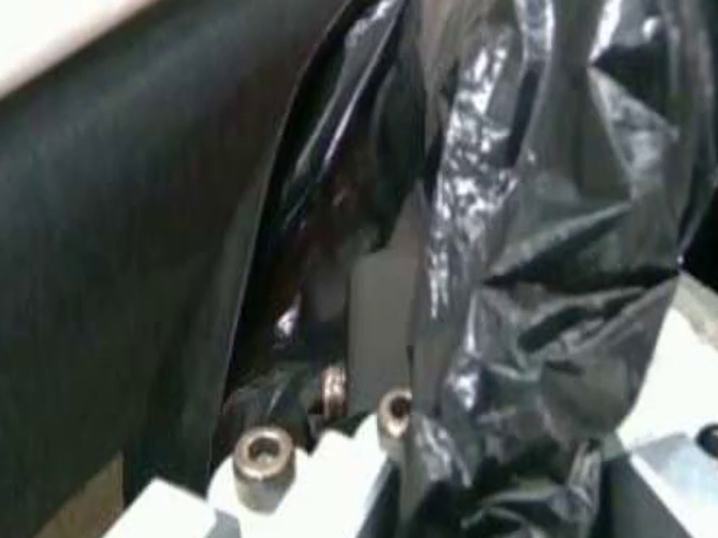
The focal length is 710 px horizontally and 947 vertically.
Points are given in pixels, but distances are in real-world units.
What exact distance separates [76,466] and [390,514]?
0.782 feet

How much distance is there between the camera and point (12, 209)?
0.216 meters

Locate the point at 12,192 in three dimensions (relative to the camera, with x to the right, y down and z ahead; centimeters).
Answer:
(-10.4, -1.7, 21.4)

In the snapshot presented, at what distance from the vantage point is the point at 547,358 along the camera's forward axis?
0.076m

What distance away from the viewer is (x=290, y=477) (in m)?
0.092

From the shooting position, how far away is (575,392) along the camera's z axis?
0.078m

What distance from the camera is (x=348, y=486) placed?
84mm

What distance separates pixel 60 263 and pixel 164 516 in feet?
0.573

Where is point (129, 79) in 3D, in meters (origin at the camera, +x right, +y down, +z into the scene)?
(-0.075, -0.047, 0.234)

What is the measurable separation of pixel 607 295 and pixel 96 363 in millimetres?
234

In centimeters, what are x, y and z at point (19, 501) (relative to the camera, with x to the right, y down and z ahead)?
(-12.9, 6.6, 27.3)

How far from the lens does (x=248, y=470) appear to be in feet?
0.299

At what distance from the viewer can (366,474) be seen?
0.086m

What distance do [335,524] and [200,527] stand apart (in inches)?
0.61

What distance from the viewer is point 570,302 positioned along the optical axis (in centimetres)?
7.7

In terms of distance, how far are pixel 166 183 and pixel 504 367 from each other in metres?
0.208

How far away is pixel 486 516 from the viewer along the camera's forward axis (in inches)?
3.05
